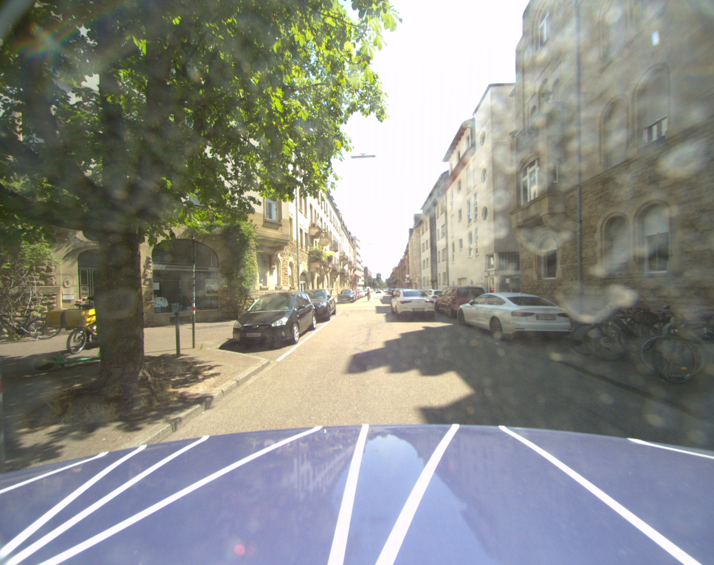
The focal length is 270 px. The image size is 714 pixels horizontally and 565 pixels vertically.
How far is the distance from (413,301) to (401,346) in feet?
15.3

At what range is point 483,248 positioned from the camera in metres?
19.7

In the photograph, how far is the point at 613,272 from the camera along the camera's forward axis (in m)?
9.12

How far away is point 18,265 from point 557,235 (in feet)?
64.7

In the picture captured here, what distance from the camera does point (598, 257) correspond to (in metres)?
9.55

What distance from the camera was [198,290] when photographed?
50.3ft

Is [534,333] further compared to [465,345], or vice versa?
[465,345]

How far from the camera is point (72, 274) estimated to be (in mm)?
9757

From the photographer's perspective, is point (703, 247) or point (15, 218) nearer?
point (15, 218)

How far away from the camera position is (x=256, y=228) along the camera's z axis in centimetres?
1537

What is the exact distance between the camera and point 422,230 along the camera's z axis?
45.2 metres

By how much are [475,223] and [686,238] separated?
14.9m

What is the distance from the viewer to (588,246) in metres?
9.97

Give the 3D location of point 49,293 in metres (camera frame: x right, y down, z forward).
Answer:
(-10.24, 0.37, 9.23)

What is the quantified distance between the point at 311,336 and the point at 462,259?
19332 mm

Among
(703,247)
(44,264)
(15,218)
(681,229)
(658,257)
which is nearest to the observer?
(15,218)

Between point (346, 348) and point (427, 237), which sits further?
point (427, 237)

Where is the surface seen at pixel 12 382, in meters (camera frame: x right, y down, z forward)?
(-6.31, 1.84, 5.03)

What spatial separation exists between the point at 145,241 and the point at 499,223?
1894 cm

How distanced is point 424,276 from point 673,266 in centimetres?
3683

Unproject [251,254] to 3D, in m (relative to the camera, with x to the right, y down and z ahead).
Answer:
(-5.83, -1.53, 15.04)

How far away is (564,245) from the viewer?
11170 millimetres

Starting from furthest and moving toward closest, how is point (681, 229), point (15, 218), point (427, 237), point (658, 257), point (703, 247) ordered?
point (427, 237) > point (658, 257) > point (681, 229) > point (703, 247) > point (15, 218)
